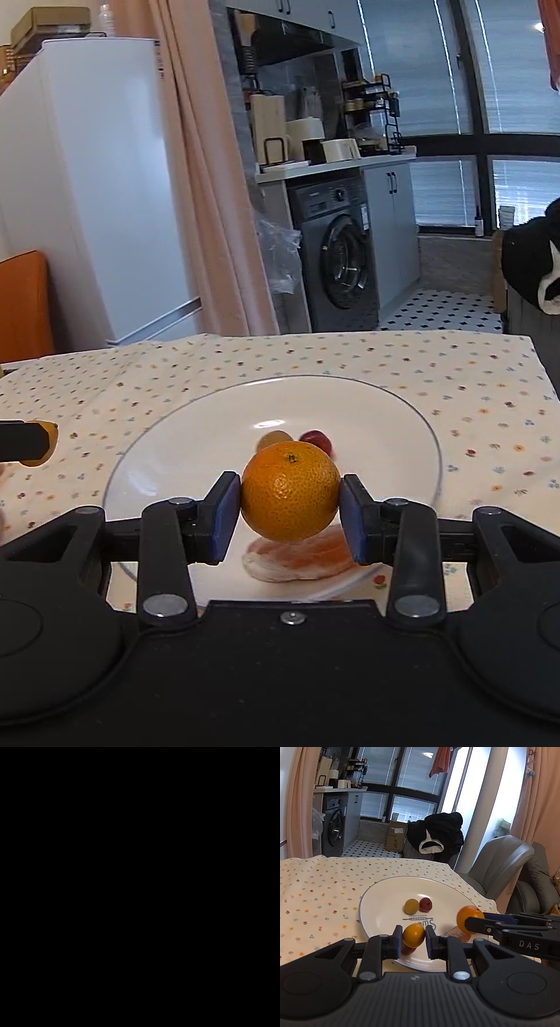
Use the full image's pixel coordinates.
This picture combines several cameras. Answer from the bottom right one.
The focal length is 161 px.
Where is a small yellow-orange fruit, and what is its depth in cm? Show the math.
Position in the image: (413, 935)
Edges: (414, 923), (414, 948)
Span in pixels = 948 - 923 = 25 px
Actual span ≈ 2.2 cm
Depth = focal length × actual span / span in pixels = 161 × 2.2 / 25 = 14.2 cm
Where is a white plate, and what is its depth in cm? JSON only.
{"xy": [382, 895], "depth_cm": 27.2}
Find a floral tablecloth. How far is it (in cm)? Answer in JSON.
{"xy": [298, 895], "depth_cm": 24.7}
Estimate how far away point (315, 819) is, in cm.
105.4
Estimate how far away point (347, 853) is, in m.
2.090
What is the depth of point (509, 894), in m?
1.118
